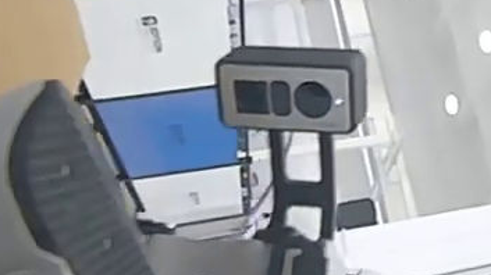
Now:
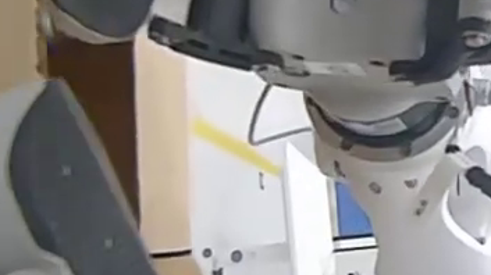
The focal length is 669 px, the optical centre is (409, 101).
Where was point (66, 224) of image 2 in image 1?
on the gripper
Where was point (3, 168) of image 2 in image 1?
on the gripper
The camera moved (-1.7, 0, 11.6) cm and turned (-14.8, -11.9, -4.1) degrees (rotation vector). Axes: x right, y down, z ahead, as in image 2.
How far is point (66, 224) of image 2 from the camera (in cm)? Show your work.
In image 1: it moves with the camera, so can't triangulate
Depth by eye ≈ 8.8 cm
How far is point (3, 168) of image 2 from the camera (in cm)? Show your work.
In image 1: it moves with the camera, so can't triangulate
Depth by eye ≈ 8.4 cm
